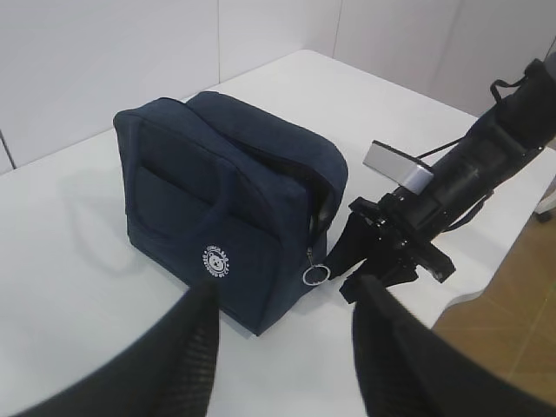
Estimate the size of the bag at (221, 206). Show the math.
Actual size ≈ 23.5 cm
Edge pixels: (121, 163), (325, 251)
Size in pixels = √((325 - 121)² + (251 - 163)²) = 222 px
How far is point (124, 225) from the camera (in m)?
0.560
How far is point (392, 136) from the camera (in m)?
0.771
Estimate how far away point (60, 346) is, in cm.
42.6
